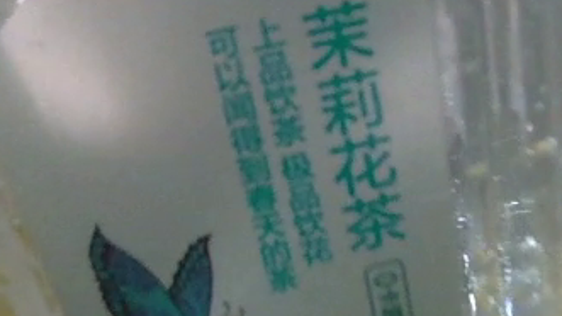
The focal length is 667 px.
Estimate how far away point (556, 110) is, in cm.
10.7
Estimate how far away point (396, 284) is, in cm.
4.9
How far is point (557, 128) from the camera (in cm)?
10.8
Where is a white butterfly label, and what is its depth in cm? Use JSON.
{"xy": [272, 214], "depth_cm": 4.6}
